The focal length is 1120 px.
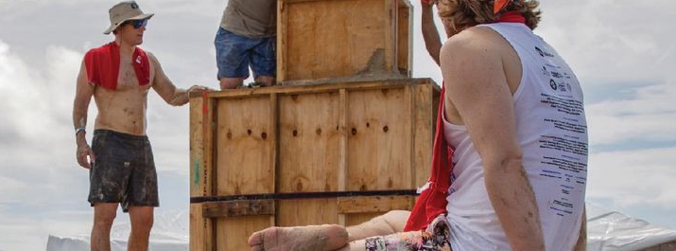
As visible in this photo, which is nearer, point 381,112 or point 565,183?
point 565,183

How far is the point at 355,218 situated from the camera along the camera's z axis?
28.0 ft

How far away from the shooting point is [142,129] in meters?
9.05

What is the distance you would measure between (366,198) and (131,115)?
205 centimetres

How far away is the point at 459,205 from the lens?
365 centimetres

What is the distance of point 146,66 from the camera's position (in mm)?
9134

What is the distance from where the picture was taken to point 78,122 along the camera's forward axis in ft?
29.4

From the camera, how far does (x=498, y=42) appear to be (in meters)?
3.53

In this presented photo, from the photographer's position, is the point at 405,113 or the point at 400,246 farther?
the point at 405,113

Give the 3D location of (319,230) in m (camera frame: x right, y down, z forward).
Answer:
(-0.06, 0.34, 3.65)

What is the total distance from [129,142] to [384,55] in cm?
216

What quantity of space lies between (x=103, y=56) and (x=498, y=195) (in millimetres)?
6110

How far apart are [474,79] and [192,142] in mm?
5739

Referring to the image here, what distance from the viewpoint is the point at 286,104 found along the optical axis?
347 inches

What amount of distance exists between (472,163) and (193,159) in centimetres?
560

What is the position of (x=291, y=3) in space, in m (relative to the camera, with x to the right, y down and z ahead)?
(-0.38, -1.01, 9.18)

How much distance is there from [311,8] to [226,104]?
3.42 ft

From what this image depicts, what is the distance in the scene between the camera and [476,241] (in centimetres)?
355

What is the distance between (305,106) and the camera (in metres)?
8.75

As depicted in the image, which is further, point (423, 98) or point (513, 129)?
point (423, 98)

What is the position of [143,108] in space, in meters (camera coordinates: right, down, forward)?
(-1.59, -0.14, 9.08)
